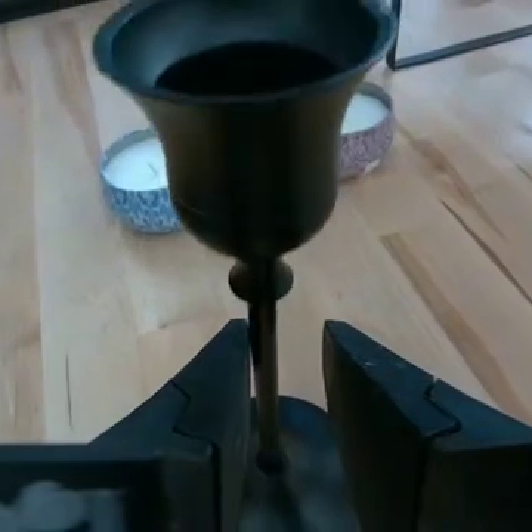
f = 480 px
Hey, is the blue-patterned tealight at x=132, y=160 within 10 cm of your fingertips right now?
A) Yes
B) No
B) No
